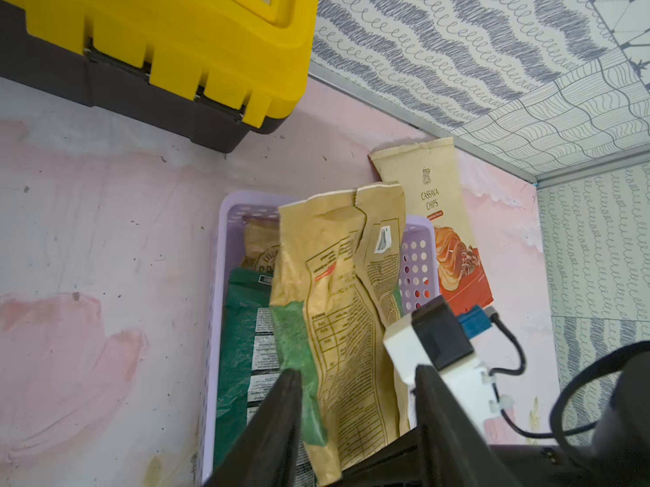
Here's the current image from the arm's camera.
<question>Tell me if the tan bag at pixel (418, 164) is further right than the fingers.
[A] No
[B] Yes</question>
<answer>[B]</answer>
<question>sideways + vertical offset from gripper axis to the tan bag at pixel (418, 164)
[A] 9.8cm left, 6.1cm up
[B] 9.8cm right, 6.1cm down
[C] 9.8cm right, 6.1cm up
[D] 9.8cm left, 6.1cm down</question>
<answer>[B]</answer>
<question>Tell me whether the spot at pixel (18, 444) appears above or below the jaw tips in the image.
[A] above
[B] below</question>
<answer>[B]</answer>
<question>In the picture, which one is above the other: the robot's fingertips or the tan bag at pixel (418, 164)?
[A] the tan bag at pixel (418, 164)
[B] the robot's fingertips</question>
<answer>[A]</answer>
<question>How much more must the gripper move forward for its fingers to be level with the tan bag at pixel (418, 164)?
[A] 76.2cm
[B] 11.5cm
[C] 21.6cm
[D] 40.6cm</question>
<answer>[D]</answer>
